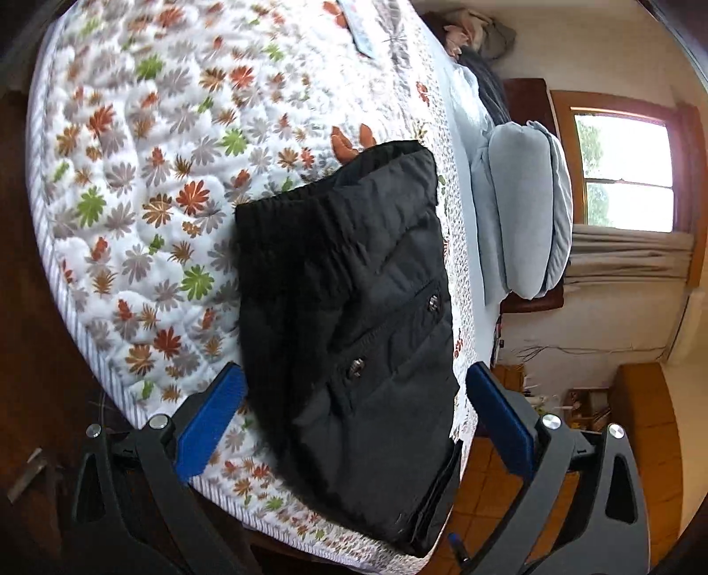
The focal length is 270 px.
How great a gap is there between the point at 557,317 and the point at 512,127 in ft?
6.45

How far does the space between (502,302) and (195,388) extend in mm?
2295

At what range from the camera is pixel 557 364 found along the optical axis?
2169mm

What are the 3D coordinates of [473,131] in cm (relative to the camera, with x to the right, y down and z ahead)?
(44.8, -61.4, 84.4)

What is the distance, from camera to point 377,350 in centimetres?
14.1

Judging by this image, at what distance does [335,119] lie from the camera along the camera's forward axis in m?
0.16

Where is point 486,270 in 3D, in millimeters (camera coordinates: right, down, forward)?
(540, -86, 1039)

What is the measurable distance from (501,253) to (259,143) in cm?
107.8

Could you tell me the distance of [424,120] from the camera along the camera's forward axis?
0.45 m

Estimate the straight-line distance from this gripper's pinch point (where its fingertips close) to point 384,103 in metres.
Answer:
0.31

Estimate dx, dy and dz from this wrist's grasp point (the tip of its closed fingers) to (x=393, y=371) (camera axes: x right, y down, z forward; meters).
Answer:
(0.024, 0.016, 0.035)

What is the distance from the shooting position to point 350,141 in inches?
7.13

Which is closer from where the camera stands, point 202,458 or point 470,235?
point 202,458

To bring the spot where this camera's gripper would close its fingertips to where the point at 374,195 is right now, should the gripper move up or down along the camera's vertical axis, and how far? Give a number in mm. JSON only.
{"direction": "up", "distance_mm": 75}

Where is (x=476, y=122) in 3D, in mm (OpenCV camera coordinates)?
(474, -670, 849)

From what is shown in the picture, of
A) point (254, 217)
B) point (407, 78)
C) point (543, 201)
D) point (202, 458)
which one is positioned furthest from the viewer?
point (543, 201)

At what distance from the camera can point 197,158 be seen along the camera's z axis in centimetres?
8.9

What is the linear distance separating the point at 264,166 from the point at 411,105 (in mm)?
399

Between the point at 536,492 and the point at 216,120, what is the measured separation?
164 millimetres

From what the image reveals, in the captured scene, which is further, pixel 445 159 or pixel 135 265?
pixel 445 159

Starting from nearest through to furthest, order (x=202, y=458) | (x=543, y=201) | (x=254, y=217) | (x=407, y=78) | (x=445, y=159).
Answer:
(x=202, y=458)
(x=254, y=217)
(x=407, y=78)
(x=445, y=159)
(x=543, y=201)

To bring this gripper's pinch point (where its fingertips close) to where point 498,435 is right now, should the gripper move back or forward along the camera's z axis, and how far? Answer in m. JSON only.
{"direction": "back", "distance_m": 0.055}

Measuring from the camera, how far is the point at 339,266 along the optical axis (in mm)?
105

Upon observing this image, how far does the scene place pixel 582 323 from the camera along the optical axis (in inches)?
73.54

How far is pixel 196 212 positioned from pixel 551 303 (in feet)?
8.11

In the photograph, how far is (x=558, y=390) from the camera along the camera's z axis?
228.2 centimetres

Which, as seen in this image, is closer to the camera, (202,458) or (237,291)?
(202,458)
